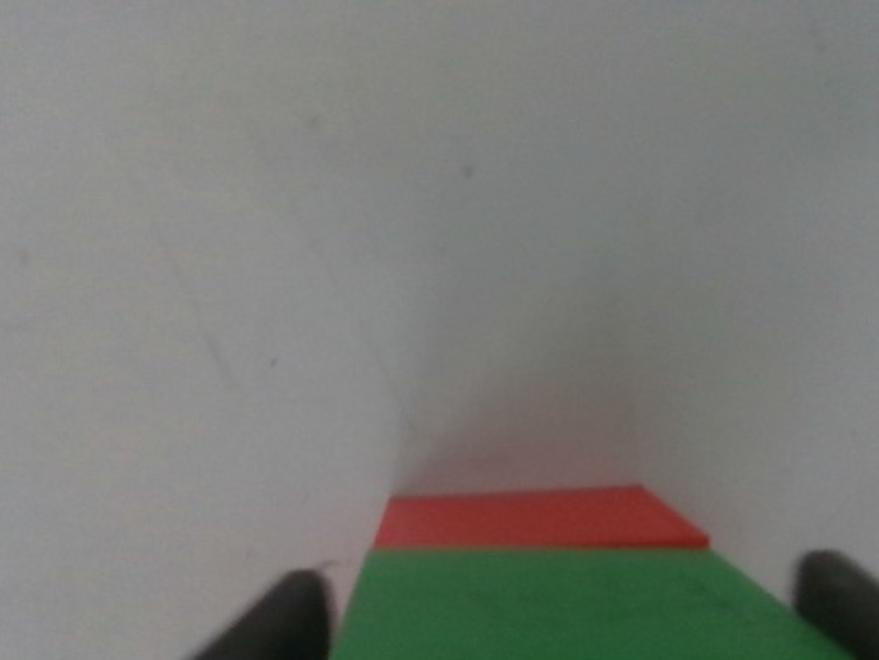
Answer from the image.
1. What forward distance along the approach axis separates the fingertips from the red cube at pixel (534, 520)?
(A) 4.7cm (B) 8.0cm
(A)
2. gripper axis vs the red cube at pixel (534, 520): inside 3cm?
(A) No (B) Yes
(B)
3. What is the current distance between the fingertips and the green cube at pixel (577, 654)?
(A) 0.6cm (B) 1.2cm (C) 0.3cm (D) 2.3cm
(D)
